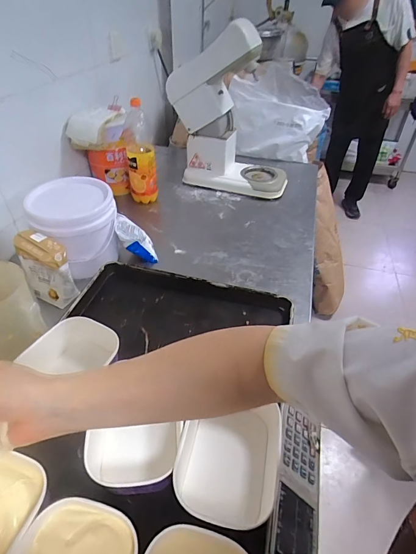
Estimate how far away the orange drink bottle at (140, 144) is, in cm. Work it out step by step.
Edges: (133, 97), (146, 204)
Actual span ≈ 37.1 cm
Apparent span = √((146 − 133)² + (204 − 97)²) = 108 px
Focal length ≈ 340 px
Depth = focal length × actual span ÷ apparent span = 340 × 37.1 ÷ 108 = 116.8 cm
